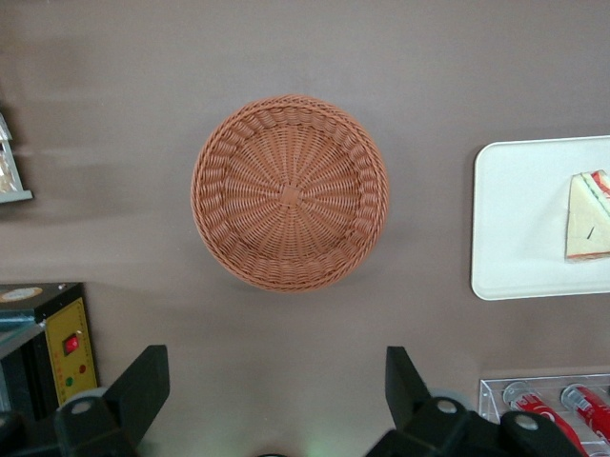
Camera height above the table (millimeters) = 602
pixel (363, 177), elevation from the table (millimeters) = 28
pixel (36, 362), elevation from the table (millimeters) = 136
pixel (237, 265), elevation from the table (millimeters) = 48
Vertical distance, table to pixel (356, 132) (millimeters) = 61
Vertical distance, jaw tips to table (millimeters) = 453
